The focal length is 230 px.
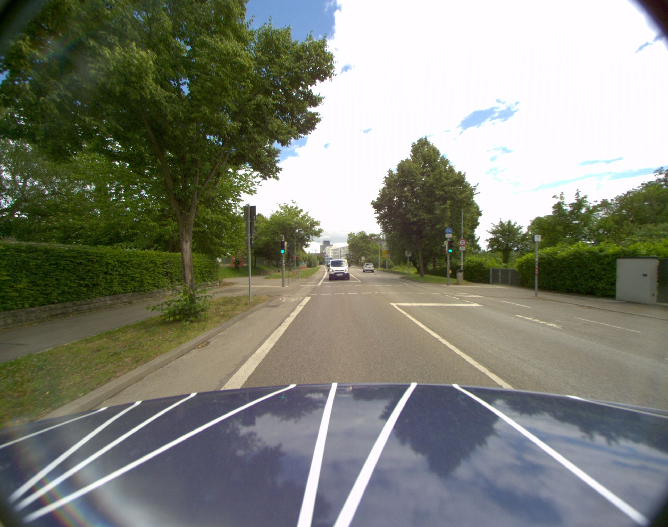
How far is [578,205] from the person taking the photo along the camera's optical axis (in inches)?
1255

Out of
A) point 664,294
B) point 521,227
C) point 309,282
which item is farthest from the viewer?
point 521,227

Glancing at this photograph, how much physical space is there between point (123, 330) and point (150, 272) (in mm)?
4253

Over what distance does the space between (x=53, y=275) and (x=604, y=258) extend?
19.8 meters

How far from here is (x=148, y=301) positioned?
9.49 m

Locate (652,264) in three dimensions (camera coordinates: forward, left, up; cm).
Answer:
(878, -1186, 7)

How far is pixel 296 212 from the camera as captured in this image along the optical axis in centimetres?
3524

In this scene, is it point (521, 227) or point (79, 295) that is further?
point (521, 227)

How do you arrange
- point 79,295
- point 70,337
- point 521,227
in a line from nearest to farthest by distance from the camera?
point 70,337
point 79,295
point 521,227

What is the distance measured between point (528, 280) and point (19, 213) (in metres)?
32.9

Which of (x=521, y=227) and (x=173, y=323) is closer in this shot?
(x=173, y=323)

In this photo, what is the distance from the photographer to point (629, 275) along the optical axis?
938 centimetres

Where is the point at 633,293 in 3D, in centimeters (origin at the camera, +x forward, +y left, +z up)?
(928, -1179, -109)

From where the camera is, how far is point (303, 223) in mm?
33856

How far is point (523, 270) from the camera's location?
18148mm

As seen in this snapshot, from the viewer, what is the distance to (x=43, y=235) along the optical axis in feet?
44.3

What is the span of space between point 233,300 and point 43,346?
5749 millimetres

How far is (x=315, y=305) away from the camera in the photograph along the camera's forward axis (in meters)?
9.78

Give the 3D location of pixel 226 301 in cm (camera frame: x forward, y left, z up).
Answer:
(981, 453, -146)

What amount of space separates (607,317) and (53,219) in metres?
26.9

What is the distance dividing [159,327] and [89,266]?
145 inches

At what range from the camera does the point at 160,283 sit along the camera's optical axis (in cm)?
1008

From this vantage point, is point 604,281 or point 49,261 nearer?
point 49,261
